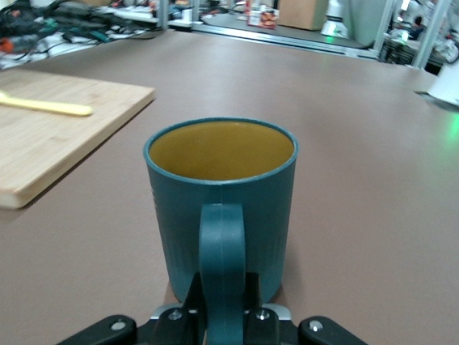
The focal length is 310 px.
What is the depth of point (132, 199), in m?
0.275
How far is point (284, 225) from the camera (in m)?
0.176
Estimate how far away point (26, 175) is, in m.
0.259
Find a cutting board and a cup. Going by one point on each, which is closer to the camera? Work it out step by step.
Cutting board: pixel (31, 146), depth ~ 30.1 cm
Cup: pixel (221, 172), depth ~ 22.2 cm
Compare the depths: 22.2 < 30.1
Answer: cup
